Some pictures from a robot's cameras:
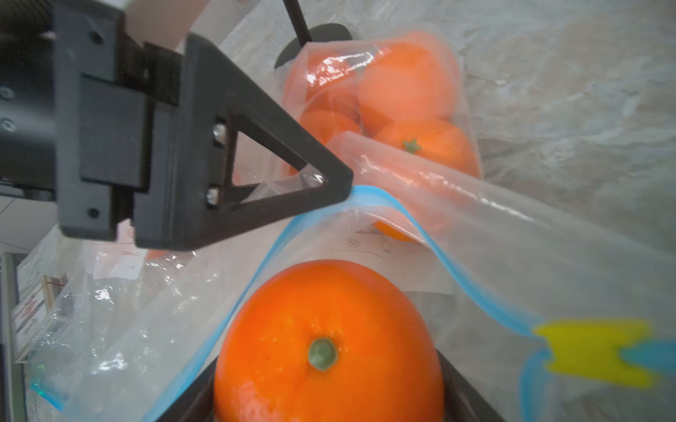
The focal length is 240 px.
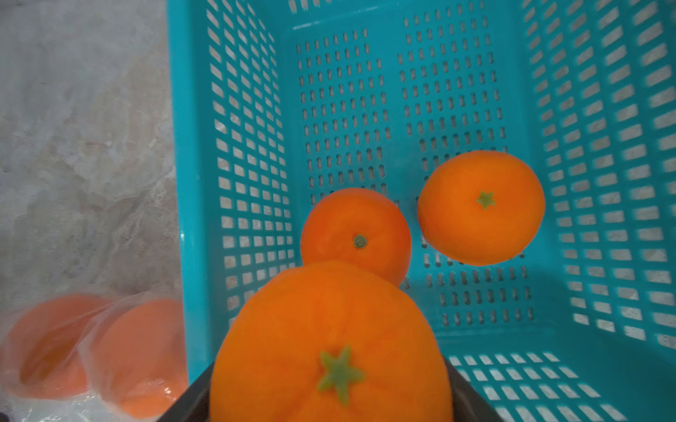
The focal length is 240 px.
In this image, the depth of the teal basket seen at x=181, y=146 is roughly 0.12 m.
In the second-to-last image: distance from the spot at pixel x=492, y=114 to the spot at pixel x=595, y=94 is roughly 0.07 m
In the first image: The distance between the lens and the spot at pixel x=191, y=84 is 0.08 m.
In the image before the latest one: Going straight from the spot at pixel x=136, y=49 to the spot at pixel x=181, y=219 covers 0.06 m.
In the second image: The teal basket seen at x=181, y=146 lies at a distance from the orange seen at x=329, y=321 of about 0.11 m.
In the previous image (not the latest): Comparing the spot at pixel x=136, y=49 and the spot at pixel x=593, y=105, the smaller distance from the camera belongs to the spot at pixel x=136, y=49.
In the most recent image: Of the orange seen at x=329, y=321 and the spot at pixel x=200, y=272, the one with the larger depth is the spot at pixel x=200, y=272.
